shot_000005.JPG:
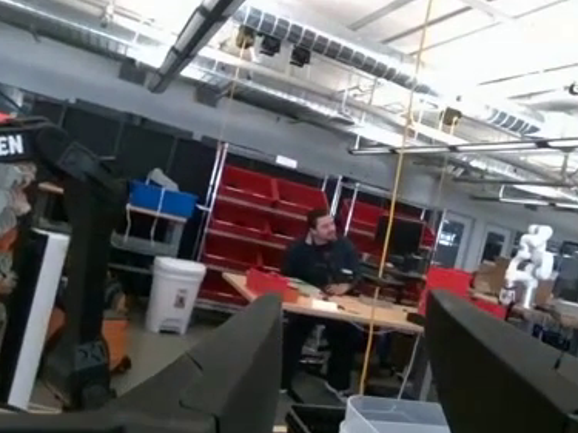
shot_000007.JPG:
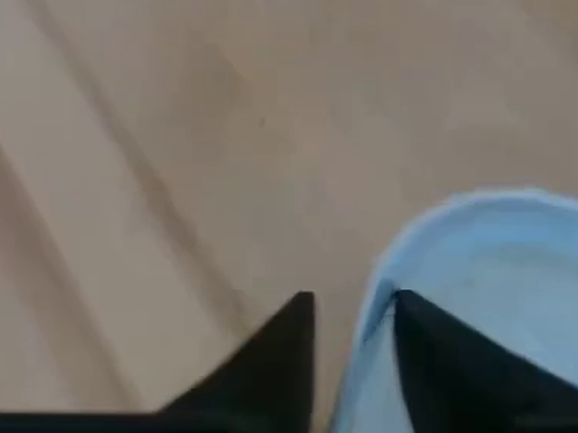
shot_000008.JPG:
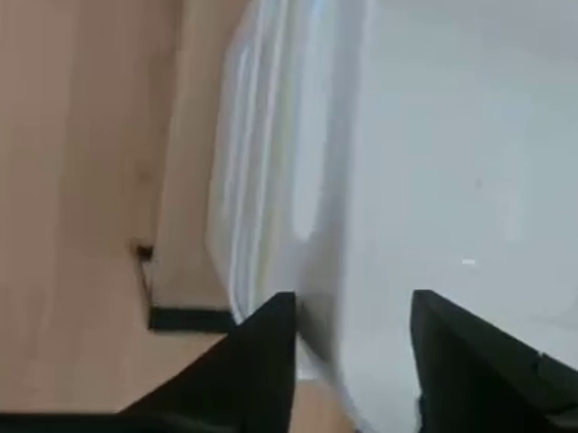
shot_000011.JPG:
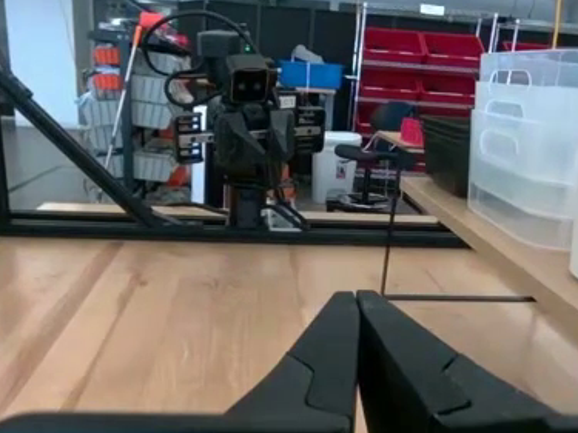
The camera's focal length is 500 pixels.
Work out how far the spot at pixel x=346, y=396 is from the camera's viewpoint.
The distance from the camera to the spot at pixel x=346, y=396 is 0.06 m.
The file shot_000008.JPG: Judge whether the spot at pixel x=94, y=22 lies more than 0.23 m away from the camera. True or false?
True
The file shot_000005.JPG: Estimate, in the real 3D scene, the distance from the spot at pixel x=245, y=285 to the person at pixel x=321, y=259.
The distance of the spot at pixel x=245, y=285 from the person at pixel x=321, y=259 is about 0.74 m.
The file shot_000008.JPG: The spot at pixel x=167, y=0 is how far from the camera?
The spot at pixel x=167, y=0 is at a depth of 0.35 m.
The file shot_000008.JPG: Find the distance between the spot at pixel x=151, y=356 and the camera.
The spot at pixel x=151, y=356 lies at roughly 0.37 m from the camera.
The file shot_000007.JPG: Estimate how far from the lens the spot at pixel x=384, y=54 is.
The camera sees the spot at pixel x=384, y=54 at a depth of 0.18 m.
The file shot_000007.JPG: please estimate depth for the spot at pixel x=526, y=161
The z-distance from the camera to the spot at pixel x=526, y=161 is 0.16 m.
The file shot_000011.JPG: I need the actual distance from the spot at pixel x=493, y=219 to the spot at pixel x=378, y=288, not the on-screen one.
Measured point to point, the spot at pixel x=493, y=219 and the spot at pixel x=378, y=288 are 0.26 m apart.
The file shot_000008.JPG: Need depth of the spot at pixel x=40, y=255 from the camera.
The spot at pixel x=40, y=255 has a depth from the camera of 0.34 m.
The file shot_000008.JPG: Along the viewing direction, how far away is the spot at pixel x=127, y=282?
The spot at pixel x=127, y=282 has a depth from the camera of 0.36 m.
